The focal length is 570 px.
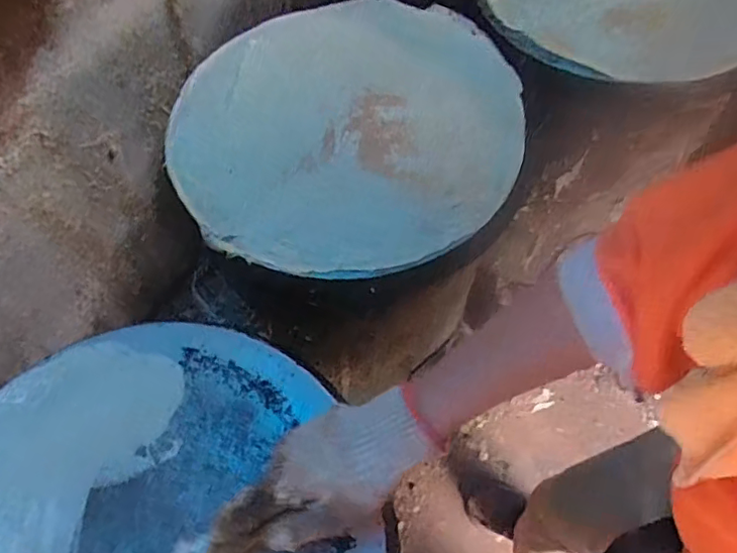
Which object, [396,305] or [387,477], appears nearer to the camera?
[387,477]

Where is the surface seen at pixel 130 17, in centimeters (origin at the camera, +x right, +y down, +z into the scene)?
(-31.2, -33.9, 74.4)

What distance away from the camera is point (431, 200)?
0.572m

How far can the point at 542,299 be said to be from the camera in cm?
110.6

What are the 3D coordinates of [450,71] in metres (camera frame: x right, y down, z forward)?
(0.088, -0.220, 0.628)

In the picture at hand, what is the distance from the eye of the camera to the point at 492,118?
0.602 metres

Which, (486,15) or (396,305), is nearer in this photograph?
(486,15)

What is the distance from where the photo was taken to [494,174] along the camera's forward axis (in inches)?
22.90

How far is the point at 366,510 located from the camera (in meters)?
0.376

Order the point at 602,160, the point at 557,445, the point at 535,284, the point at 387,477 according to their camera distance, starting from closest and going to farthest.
1. the point at 387,477
2. the point at 602,160
3. the point at 535,284
4. the point at 557,445

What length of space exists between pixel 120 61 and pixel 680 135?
738 millimetres

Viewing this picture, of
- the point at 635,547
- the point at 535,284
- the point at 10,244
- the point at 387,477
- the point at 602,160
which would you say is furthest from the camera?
the point at 535,284

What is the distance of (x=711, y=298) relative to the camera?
23.5cm

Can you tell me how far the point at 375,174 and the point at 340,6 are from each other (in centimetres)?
25.0

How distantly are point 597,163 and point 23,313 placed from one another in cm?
78.5

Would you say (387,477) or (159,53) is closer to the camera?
(387,477)

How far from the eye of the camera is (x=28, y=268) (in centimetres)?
71.0

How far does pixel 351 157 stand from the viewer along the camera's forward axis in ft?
1.915

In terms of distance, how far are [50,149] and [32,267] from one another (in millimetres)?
152

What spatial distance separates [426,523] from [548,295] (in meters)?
0.544

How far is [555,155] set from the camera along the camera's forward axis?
31.06 inches

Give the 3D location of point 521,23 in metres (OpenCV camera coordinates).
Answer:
(0.184, -0.306, 0.713)
